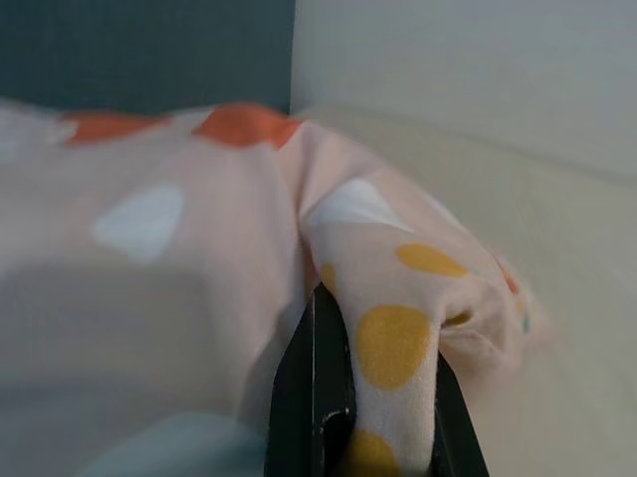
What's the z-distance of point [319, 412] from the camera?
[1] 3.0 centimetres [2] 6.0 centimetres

2

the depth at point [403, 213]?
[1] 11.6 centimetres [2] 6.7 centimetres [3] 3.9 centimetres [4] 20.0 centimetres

1

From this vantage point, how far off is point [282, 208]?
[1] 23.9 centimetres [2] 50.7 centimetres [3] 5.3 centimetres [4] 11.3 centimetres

4

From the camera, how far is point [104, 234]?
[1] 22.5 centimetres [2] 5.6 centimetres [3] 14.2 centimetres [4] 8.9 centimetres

4

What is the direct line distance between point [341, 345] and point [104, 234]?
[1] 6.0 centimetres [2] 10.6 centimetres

1

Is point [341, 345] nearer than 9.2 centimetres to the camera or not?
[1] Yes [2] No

1

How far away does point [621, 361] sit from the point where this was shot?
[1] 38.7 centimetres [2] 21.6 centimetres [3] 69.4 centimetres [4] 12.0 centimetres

1

